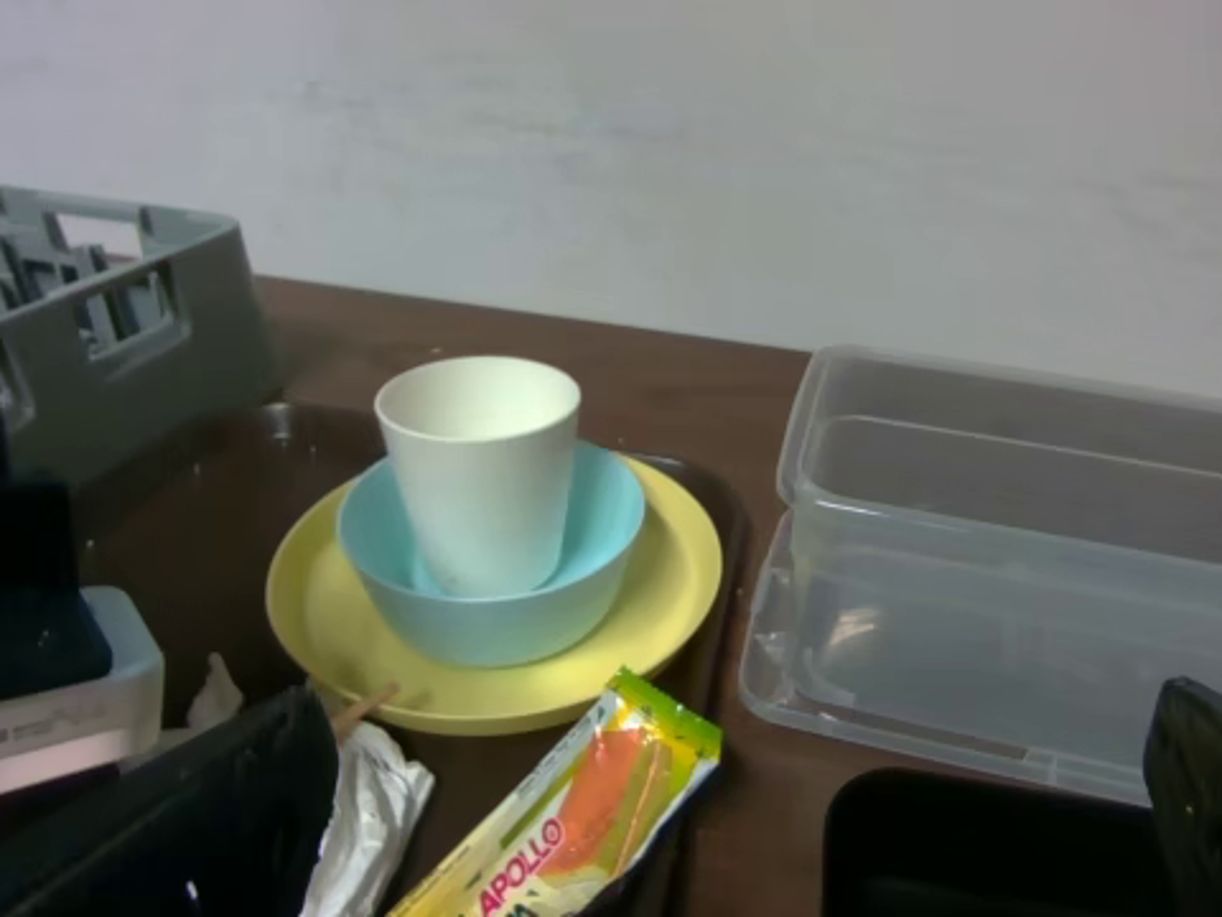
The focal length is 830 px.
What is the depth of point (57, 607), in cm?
19.1
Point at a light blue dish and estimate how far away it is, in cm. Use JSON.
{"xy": [518, 627], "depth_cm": 30.2}
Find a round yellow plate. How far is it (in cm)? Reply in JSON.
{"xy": [456, 701], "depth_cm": 29.9}
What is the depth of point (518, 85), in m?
0.56
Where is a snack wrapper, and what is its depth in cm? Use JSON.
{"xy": [568, 831], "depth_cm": 24.7}
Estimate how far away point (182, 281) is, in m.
0.42
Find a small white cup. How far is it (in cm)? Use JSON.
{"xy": [479, 411], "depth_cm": 34.4}
